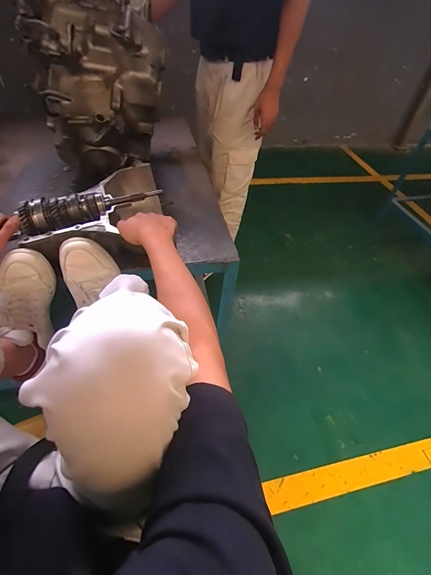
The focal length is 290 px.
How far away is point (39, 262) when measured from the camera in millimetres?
568

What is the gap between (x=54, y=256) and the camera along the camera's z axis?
59.4 cm

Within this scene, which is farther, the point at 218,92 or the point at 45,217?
the point at 218,92

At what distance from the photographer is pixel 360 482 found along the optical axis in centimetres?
101.6

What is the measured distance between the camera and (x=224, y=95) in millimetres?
1019

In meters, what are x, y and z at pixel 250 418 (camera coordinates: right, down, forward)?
(0.135, 0.486, 1.146)

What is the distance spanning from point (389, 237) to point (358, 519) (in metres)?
1.470

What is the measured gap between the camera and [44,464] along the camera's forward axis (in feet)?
1.388

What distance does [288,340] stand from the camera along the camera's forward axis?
136.2 cm

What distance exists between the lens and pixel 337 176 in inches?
97.38

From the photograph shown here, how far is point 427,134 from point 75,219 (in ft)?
5.960

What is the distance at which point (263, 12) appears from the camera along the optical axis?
2.694 feet

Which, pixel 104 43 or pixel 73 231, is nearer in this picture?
pixel 73 231

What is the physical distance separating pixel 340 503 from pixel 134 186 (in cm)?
115.3

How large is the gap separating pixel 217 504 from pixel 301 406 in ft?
3.512

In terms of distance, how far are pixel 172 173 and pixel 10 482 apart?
86.2cm

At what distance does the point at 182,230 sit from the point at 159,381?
59.2 cm

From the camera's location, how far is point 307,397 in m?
1.197

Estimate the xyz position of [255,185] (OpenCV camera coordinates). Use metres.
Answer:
(0.318, -0.809, 2.201)

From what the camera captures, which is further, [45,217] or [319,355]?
[319,355]

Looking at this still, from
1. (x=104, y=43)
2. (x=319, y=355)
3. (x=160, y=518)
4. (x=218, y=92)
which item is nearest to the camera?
(x=160, y=518)

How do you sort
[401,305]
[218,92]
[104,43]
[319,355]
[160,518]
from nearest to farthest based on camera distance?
[160,518] < [104,43] < [218,92] < [319,355] < [401,305]

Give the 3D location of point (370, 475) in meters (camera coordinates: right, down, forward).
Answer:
(0.525, 0.627, 1.031)
